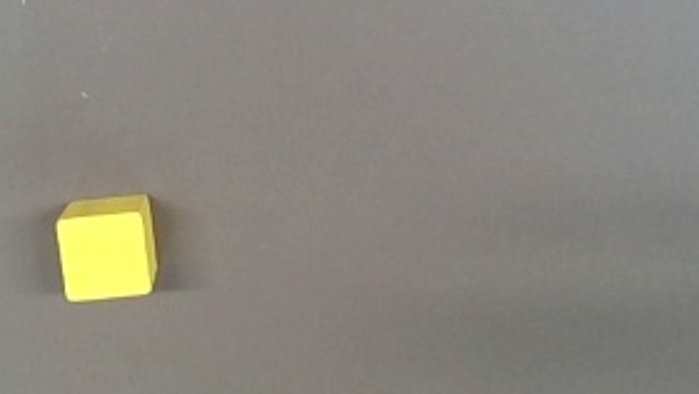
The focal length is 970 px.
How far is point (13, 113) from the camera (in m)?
0.587
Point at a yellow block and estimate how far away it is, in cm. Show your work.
Pixel: (106, 235)
Opposite edges: (62, 253), (154, 243)
Size in pixels = √((154 - 62)² + (253 - 243)²) = 93 px
Real size ≈ 5.2 cm
Distance = focal length × real size / size in pixels = 970 × 5.2 / 93 = 54.2 cm
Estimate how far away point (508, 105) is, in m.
0.583
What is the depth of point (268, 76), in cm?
58.2
